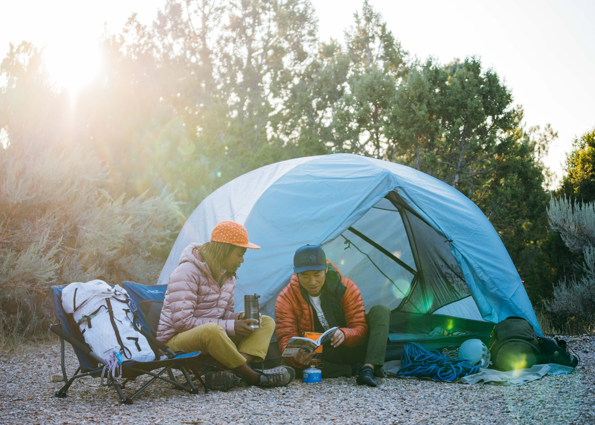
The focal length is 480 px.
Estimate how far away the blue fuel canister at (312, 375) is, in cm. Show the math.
Endpoints: (302, 375), (321, 375)
Physical size ≈ 13.9 cm
Size in pixels = 321 − 302 = 19 px
Distance = focal length × physical size ÷ size in pixels = 480 × 13.9 ÷ 19 = 351.2 cm
